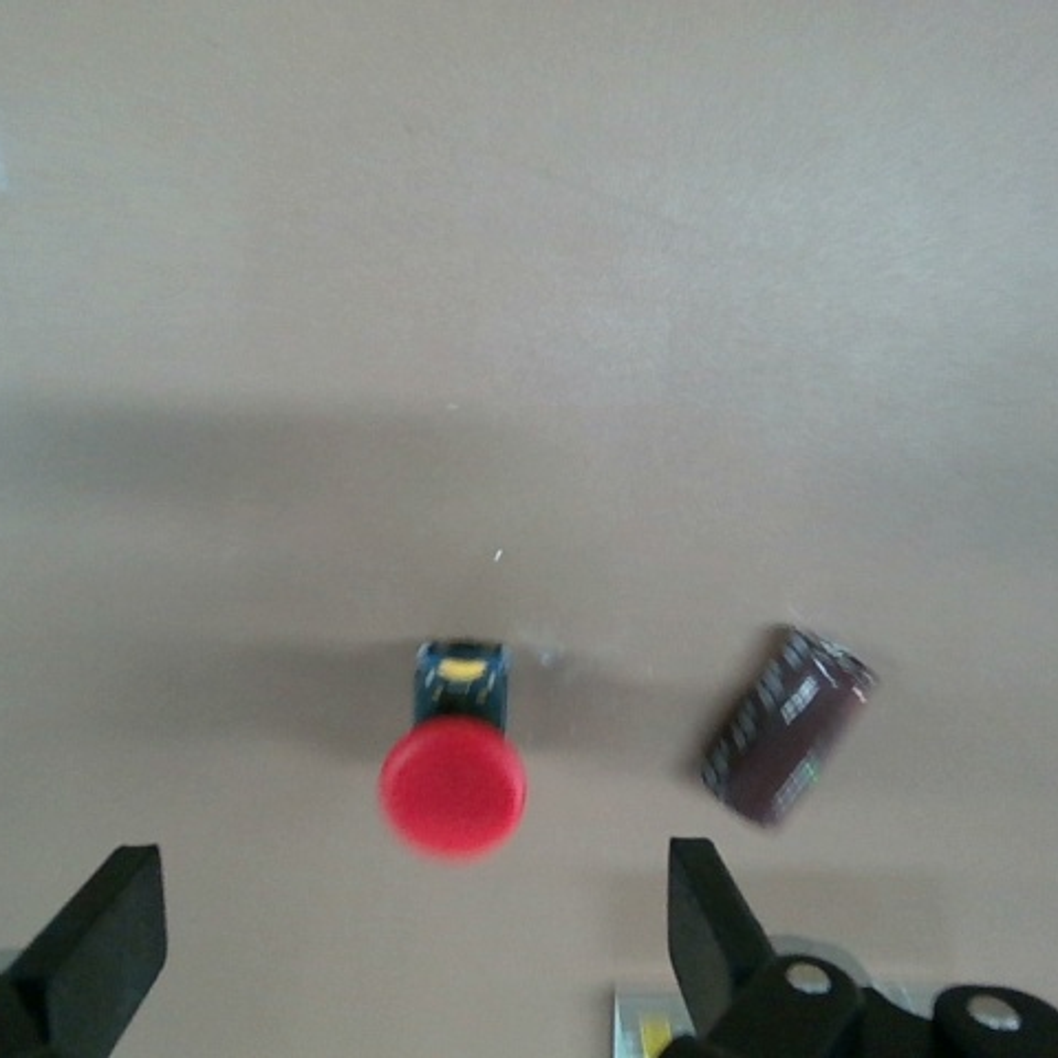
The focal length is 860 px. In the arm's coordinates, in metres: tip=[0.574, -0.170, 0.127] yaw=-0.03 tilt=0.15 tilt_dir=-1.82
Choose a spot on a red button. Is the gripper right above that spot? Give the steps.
Red button: at (455, 776)
Going straight down, the gripper lands at: (449, 678)
Error right in the image ≈ 0.002 m
Error up in the image ≈ -0.015 m
Image right, in the arm's axes = (cos(yaw), sin(yaw)) = (cos(-0.03), sin(-0.03)) = (1.000, -0.030)
Image up, in the arm's axes = (-sin(yaw), cos(yaw)) = (0.030, 1.000)
Move = error right * image right + error up * image up = 0.002 * (1.000, -0.030) + (-0.015) * (0.030, 1.000) = (0.002, -0.015) m
Goal = tip + move = (0.574, -0.170) + (0.002, -0.015) = (0.576, -0.185) m
Distance to move = sqrt(0.002^2 + (-0.015)^2) = 0.015 m
Lined up (within 0.02 m)? 0.015 < 0.02, so yes
